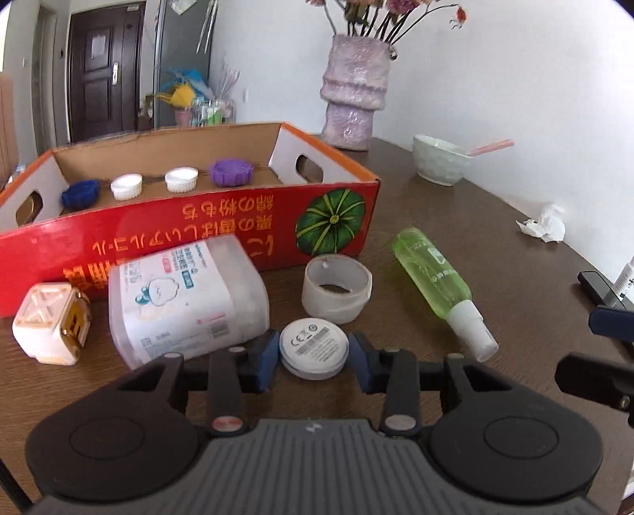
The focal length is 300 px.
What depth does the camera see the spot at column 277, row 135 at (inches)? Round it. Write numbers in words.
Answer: fifteen inches
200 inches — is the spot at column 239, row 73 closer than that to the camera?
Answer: yes
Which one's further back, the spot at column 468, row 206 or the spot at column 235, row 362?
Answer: the spot at column 468, row 206
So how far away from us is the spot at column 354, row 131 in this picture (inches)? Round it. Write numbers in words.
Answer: twenty-two inches
